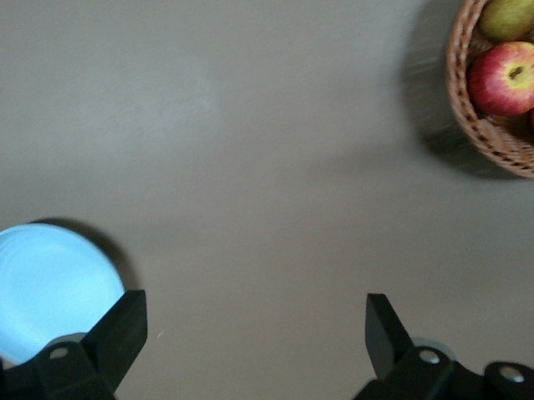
(1) Which side edge of the image, right or left, would the blue plate at (x=42, y=284) reach if pushed sideways along the longest route out?
Solution: right
(2) Scanning upward from the bottom edge of the image, which of the apple at (x=511, y=75) or the brownish-green oval fruit at (x=523, y=0) do you hit last?
Solution: the brownish-green oval fruit
(3) From the middle of the image, which direction, right or left, should a sideways sweep go so that it reaches the border having never met the apple at (x=511, y=75)?
Solution: left
(4) If the image were mistakenly rotated 180 degrees, which side of centre would the brownish-green oval fruit at (x=523, y=0) land on, left or right?
Solution: left
